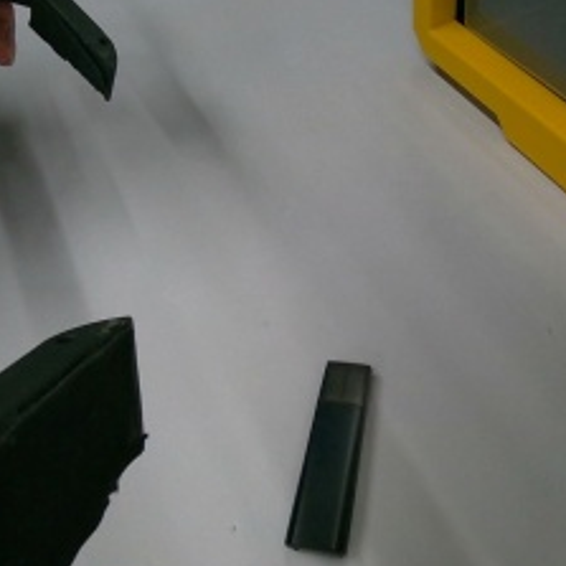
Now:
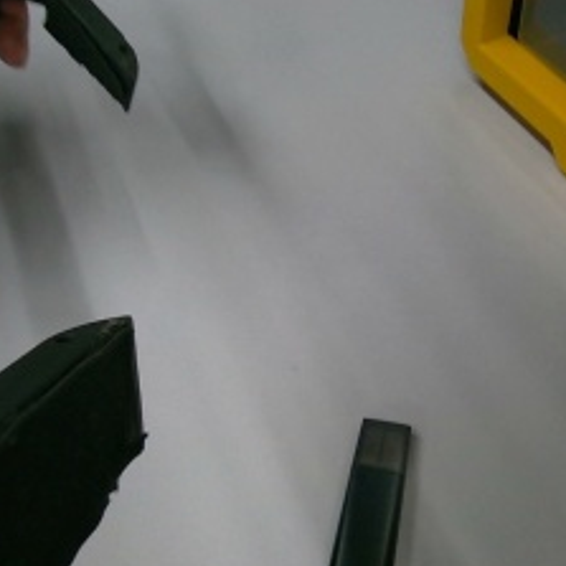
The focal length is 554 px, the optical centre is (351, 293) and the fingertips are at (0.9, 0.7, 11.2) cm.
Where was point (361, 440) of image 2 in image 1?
[325, 380]
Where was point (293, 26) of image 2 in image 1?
[260, 24]
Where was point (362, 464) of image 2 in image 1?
[326, 400]
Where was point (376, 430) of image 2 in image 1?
[339, 371]
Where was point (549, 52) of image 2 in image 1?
[494, 35]
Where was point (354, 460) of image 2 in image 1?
[318, 400]
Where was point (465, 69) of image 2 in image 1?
[420, 55]
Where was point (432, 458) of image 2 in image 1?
[393, 394]
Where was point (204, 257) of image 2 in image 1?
[184, 235]
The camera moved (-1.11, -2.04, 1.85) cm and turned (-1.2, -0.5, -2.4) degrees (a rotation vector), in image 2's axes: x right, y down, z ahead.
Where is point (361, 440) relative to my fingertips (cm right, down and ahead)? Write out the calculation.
Same point in image 1: (325, 380)
Lens distortion: small
With the camera's turn undone = (325, 380) rotated by (1.2, 0.5, 2.4) degrees = (327, 367)
Parallax in y = 367 - 440 = -73 px
Pixels from centre = 367 - 293 = 74 px
Depth = (focal length · move down - pixels from centre · move ahead) / parallax = (554 · (-2.04) - 74 · 1.85) / (-73) = (-1130.16 - 136.9) / (-73) = -1267.06 / (-73) = 17.4 cm
Right of the camera = (x - centre x) · depth / focal length = (361 - 351) · 17.4 / 554 = 0.3 cm
Down from the camera = (y - centre y) · depth / focal length = (440 - 293) · 17.4 / 554 = 4.6 cm
From the fingertips = (right, down, depth) - fingertips = (0.3, 4.6, 17.4) - (0.9, 0.7, 11.2) = (-0.6, 3.9, 6.2) cm
Is that point where the fingertips would close? no
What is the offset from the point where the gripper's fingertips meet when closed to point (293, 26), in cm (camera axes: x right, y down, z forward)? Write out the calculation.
Same point in image 1: (260, 24)
Lens distortion: small
With the camera's turn undone = (260, 24) rotated by (1.2, 0.5, 2.4) degrees = (276, 6)
Parallax in y = 6 - 26 = -20 px
Pixels from centre = 6 - 293 = -287 px
Depth = (focal length · move down - pixels from centre · move ahead) / parallax = (554 · (-2.04) - (-287) · 1.85) / (-20) = (-1130.16 - (-530.95)) / (-20) = -599.21 / (-20) = 30.0 cm
Right of the camera = (x - centre x) · depth / focal length = (293 - 351) · 30.0 / 554 = -3.1 cm
Down from the camera = (y - centre y) · depth / focal length = (26 - 293) · 30.0 / 554 = -14.5 cm
From the fingertips = (right, down, depth) - fingertips = (-3.1, -14.5, 30.0) - (0.9, 0.7, 11.2) = (-4.0, -15.2, 18.8) cm
Is that point where the fingertips would close? no
